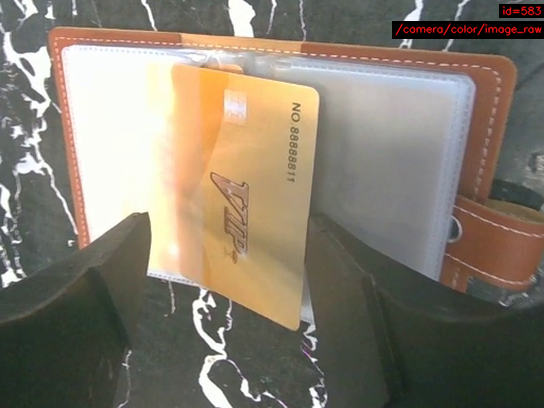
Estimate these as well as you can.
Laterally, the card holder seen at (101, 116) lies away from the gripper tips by 4.1 cm left.
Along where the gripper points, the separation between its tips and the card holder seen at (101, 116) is 4.3 cm.
